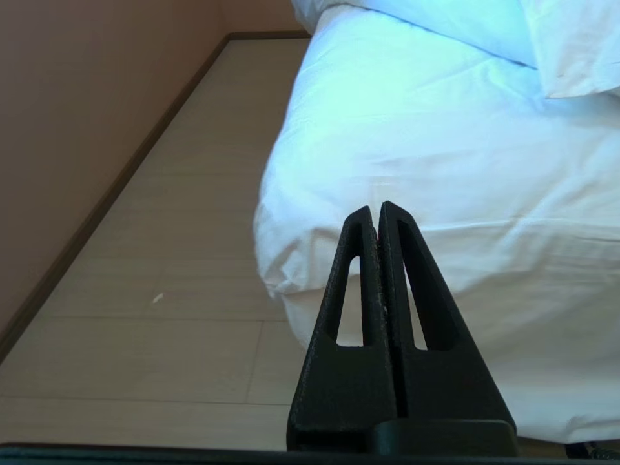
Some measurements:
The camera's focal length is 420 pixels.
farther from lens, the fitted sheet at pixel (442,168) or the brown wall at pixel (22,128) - The brown wall.
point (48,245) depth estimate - 44 inches.
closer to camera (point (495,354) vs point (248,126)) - Point (495,354).
